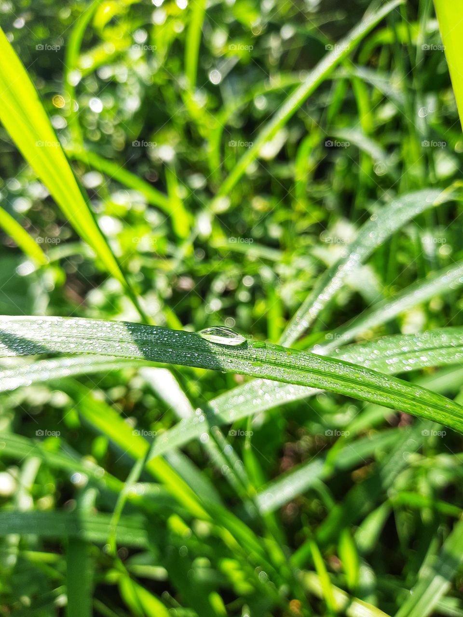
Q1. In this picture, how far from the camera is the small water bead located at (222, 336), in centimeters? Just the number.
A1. 6.4

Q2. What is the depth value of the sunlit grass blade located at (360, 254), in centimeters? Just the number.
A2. 8.8

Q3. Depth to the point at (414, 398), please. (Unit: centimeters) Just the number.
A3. 5.8

